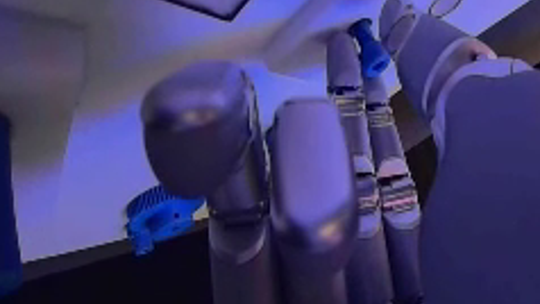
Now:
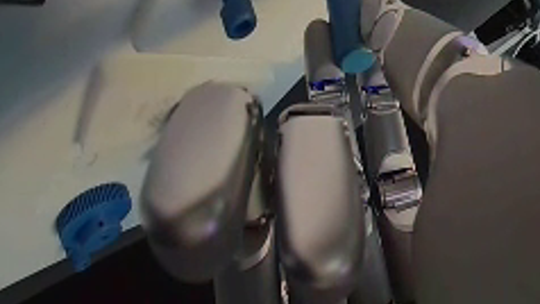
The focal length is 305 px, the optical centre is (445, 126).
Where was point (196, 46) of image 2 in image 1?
[309, 77]
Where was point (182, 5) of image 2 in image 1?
[313, 43]
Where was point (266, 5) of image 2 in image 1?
hidden
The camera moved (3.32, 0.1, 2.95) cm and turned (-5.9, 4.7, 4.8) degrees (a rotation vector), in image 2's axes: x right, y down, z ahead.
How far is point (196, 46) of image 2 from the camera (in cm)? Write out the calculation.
Same point in image 1: (309, 77)
Lens distortion: too large to triangulate
Estimated depth ≈ 11.9 cm
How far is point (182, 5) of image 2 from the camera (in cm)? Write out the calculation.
Same point in image 1: (313, 43)
Lens distortion: too large to triangulate
Estimated depth ≈ 9.5 cm
